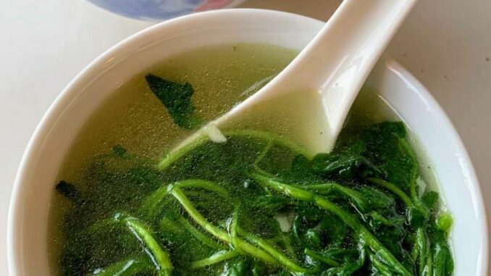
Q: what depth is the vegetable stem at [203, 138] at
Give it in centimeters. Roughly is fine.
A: 24 cm
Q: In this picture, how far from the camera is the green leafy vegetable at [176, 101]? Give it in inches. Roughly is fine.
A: 10 in
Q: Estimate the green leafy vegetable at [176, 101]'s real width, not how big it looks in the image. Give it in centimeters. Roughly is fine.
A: 1 cm
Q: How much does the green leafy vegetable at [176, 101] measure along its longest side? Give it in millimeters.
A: 19 mm
